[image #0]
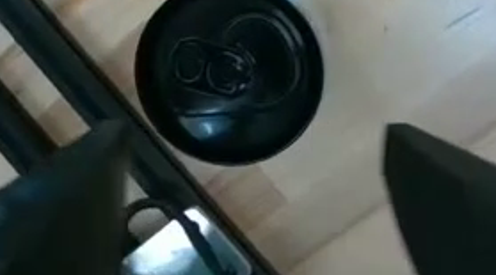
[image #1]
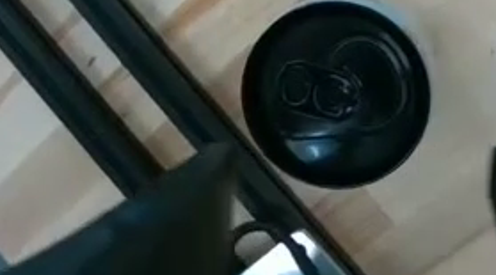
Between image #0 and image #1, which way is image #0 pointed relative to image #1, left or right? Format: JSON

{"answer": "right"}

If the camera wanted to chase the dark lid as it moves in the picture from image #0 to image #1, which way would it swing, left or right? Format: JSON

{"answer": "right"}

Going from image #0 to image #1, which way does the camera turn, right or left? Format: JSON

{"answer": "left"}

